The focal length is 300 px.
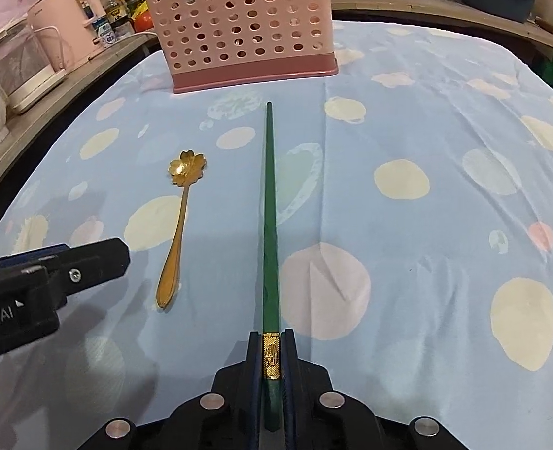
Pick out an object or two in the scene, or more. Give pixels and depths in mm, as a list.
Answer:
- green chopstick (269,210): 166 mm
- light blue tablecloth (443,280): 127 mm
- pink perforated utensil holder (244,18): 245 mm
- gold spoon (173,263): 160 mm

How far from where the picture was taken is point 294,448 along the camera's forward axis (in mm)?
58

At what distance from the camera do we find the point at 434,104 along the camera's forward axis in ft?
0.726

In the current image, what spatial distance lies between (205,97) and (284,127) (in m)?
0.116

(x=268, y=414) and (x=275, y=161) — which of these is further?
(x=275, y=161)

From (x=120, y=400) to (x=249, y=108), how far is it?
237 millimetres

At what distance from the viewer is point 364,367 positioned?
0.361 ft

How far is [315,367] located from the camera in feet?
0.295

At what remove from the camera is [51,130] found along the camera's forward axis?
367mm

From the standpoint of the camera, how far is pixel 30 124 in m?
0.337

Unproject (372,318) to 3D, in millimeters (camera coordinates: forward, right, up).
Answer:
(123, 42, -39)

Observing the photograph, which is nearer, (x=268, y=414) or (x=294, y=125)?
(x=268, y=414)

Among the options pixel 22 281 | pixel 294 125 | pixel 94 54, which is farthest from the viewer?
pixel 94 54

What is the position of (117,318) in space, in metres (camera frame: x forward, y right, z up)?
(0.145, -0.087, -0.049)

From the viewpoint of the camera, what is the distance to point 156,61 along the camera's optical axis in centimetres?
43.9

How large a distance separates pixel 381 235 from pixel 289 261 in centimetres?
4.9

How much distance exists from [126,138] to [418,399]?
31.3cm

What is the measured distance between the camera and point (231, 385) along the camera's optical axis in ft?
0.269
